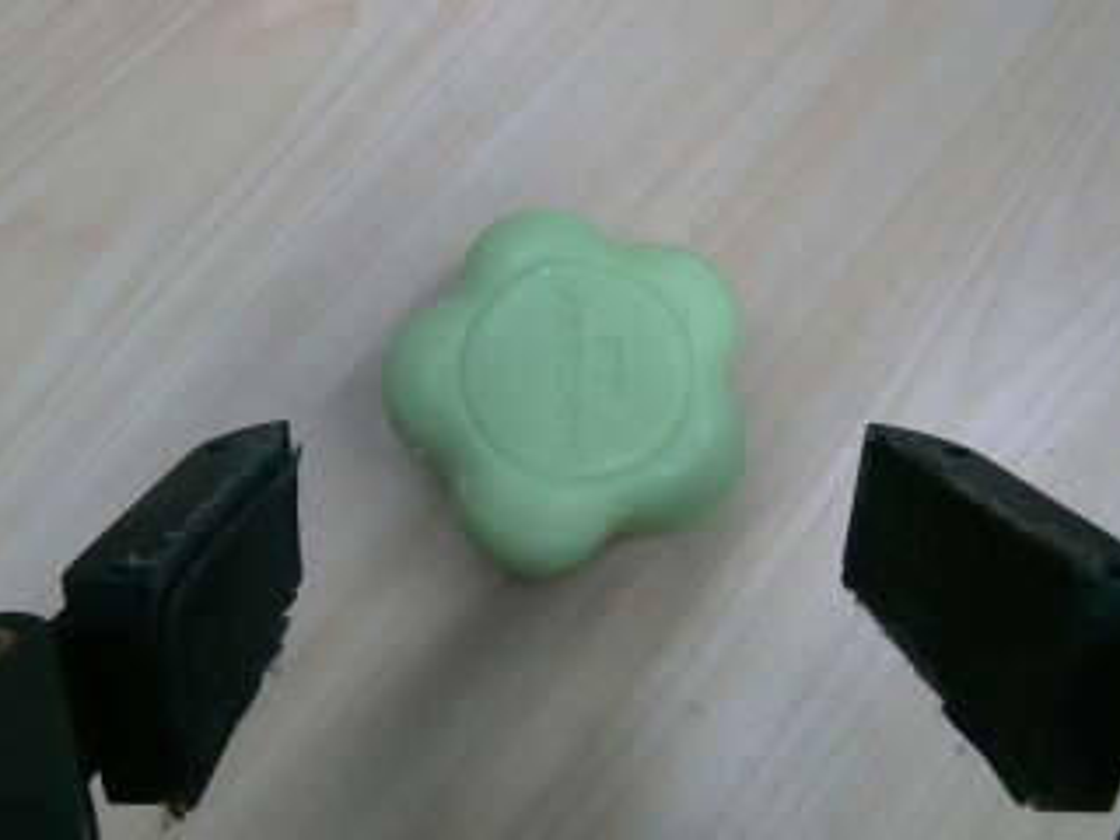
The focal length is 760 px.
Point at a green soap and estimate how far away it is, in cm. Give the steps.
Position in the image: (554, 376)
Endpoints: (480, 243), (680, 526)
Size in pixels = sqrt((680 - 480)^2 + (526 - 243)^2) = 347 px
Actual size ≈ 5.9 cm
Depth = focal length * actual size / size in pixels = 760 * 5.9 / 347 = 12.9 cm
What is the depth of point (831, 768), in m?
0.148
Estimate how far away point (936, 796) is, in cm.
14.7
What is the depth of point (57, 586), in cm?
15.5
